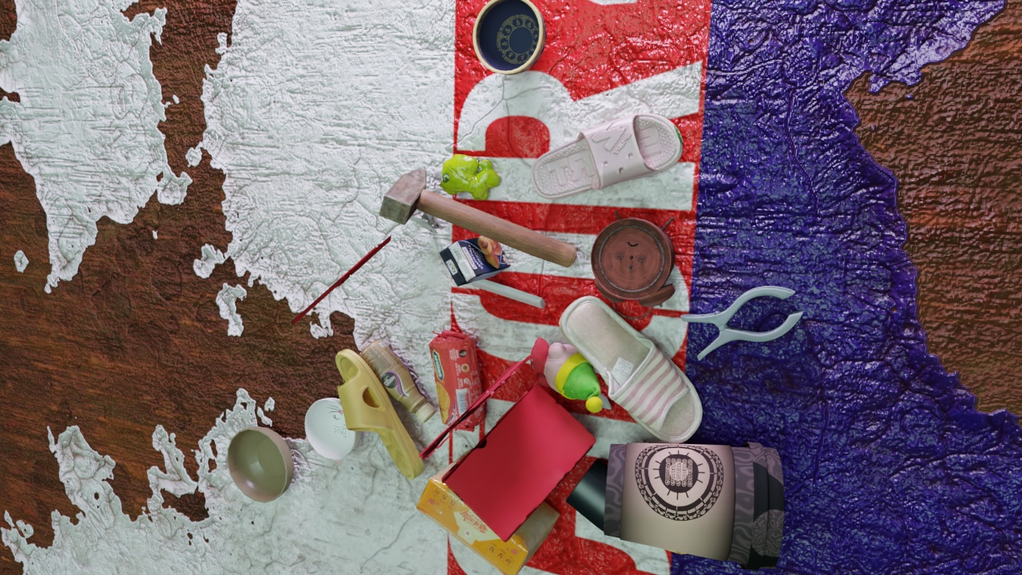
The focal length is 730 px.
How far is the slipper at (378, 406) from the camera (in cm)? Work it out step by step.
Edges: (339, 351), (408, 478)
Actual span across the view ≈ 25.5 cm
Apparent span = √((408 − 339)² + (478 − 351)²) = 145 px
Distance = focal length × actual span / apparent span = 730 × 25.5 / 145 = 128.4 cm
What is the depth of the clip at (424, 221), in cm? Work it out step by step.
Edges: (413, 214), (440, 228)
Actual span across the view ≈ 5.0 cm
Apparent span = √((440 − 413)² + (228 − 214)²) = 30 px
Distance = focal length × actual span / apparent span = 730 × 5.0 / 30 = 121.7 cm
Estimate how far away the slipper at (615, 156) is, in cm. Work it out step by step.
Edges: (532, 175), (679, 133)
Actual span across the view ≈ 22.5 cm
Apparent span = √((679 − 532)² + (175 − 133)²) = 153 px
Distance = focal length × actual span / apparent span = 730 × 22.5 / 153 = 107.4 cm
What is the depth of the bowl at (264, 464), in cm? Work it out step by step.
Edges: (259, 426), (259, 502)
Actual span across the view ≈ 15.0 cm
Apparent span = 502 − 426 = 76 px
Distance = focal length × actual span / apparent span = 730 × 15.0 / 76 = 144.1 cm
